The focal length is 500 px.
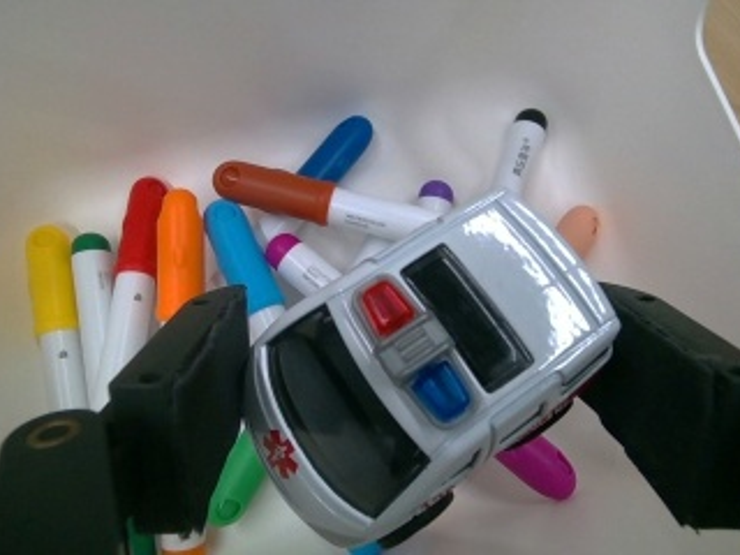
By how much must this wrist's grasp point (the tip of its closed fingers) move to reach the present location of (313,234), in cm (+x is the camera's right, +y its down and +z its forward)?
(-3.3, -2.5, 10.0)

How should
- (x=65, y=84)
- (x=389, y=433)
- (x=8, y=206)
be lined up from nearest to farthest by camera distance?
(x=389, y=433) < (x=65, y=84) < (x=8, y=206)

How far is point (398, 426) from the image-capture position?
75 mm

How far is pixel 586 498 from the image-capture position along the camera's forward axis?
0.193m

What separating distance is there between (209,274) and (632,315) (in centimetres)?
15.7

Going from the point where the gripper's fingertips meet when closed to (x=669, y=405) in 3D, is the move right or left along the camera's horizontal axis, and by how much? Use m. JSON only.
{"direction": "right", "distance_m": 0.036}

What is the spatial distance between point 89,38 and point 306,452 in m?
0.153

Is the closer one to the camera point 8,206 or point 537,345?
point 537,345

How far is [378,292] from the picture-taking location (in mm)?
78

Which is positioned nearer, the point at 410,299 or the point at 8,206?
the point at 410,299

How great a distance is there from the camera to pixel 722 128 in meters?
0.140

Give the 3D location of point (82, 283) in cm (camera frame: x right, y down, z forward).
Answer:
(-11.3, 0.2, 19.7)

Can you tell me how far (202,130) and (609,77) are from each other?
0.514ft

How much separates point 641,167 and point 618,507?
128 mm

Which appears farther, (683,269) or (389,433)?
(683,269)

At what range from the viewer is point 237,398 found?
8.7 cm

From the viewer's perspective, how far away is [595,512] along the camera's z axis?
19.2 cm

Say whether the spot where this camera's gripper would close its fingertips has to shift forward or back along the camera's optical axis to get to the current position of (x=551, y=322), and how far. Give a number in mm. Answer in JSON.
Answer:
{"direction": "back", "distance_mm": 33}

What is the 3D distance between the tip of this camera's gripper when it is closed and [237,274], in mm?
94

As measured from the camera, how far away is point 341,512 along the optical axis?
0.074m

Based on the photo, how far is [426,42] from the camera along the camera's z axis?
0.191m

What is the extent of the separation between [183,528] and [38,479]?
2.1cm

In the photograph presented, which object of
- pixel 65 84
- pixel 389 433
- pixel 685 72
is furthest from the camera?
pixel 65 84

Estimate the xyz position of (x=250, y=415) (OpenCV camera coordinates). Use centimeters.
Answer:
(-2.0, 2.3, 8.4)

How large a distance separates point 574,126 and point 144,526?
0.203 metres

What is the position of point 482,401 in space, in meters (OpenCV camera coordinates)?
(0.017, 0.019, 0.076)

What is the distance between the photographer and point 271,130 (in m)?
0.215
